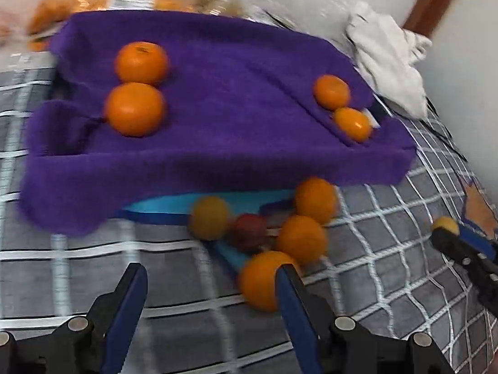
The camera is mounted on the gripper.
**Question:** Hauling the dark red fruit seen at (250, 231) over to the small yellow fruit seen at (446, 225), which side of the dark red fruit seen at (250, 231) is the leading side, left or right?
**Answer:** right

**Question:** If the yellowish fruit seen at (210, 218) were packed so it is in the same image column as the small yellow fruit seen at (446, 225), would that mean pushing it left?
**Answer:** no

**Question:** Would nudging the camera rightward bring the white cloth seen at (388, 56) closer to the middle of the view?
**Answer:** yes

